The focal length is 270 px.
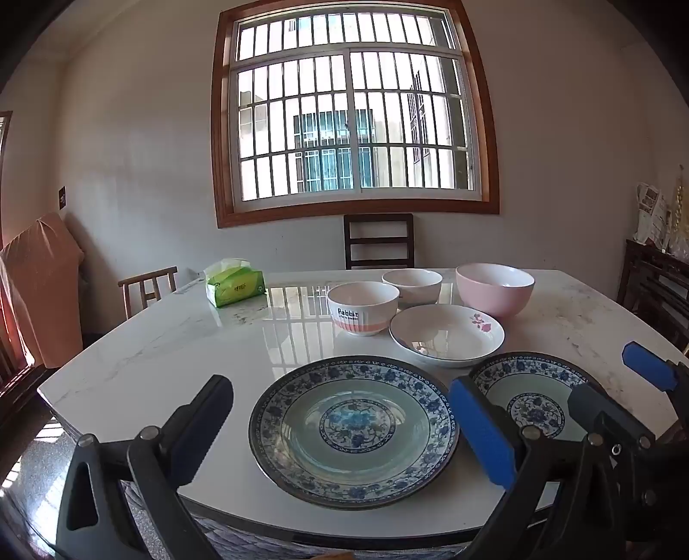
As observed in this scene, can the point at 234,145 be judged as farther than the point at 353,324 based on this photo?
Yes

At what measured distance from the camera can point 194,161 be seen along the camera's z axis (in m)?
1.17

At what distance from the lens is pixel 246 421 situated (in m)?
0.23

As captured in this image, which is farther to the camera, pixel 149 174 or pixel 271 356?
pixel 149 174

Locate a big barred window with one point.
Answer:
(353, 112)

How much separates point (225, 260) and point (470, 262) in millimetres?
1202

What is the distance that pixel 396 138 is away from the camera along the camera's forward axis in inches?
50.41

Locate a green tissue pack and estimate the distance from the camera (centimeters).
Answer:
(236,288), 55.8 centimeters

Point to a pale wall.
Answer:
(138, 129)

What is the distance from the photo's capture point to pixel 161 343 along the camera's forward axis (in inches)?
15.07

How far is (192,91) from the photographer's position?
1.02 meters

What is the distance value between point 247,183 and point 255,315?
122.9 centimetres

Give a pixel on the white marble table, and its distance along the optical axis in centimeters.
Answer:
[181, 336], 41.0 centimeters

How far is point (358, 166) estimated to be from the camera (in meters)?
1.32

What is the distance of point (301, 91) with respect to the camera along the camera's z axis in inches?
47.46

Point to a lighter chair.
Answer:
(149, 287)

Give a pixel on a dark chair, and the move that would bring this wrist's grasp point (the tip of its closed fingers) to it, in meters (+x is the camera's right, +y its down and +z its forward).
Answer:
(379, 241), offset (0.192, -0.303, 1.122)

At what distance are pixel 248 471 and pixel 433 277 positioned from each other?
431 mm

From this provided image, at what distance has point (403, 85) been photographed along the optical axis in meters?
1.16

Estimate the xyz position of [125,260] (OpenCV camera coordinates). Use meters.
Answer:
(-1.470, -0.256, 1.372)

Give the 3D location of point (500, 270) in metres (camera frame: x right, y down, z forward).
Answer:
(0.311, -0.053, 0.443)

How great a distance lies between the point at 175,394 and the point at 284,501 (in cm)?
19.6

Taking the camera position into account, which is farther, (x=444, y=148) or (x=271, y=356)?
(x=444, y=148)
